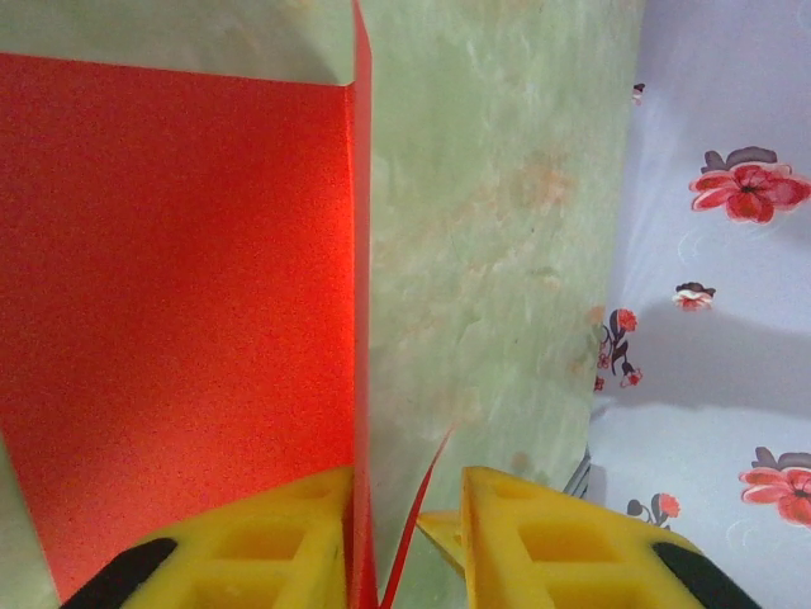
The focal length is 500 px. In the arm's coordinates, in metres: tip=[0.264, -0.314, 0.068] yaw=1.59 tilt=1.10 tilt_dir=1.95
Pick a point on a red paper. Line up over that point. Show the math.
Red paper: at (184, 229)
Where the gripper would land: (223, 404)
Error right in the image ≈ -0.008 m
Error up in the image ≈ 0.043 m
Image right, in the arm's axes = (cos(yaw), sin(yaw)) = (cos(1.59), sin(1.59)) = (-0.019, 1.000)
Image up, in the arm's axes = (-sin(yaw), cos(yaw)) = (-1.000, -0.019)
Move = error right · image right + error up · image up = -0.008 · (-0.019, 1.000) + 0.043 · (-1.000, -0.019) = (-0.043, -0.009) m
New position = tip + move = (0.264, -0.314) + (-0.043, -0.009) = (0.221, -0.323) m
Distance to move = √((-0.043)² + (-0.009)²) = 0.044 m
Lined up before the move (within 0.02 m)? 0.044 ≥ 0.02, so no
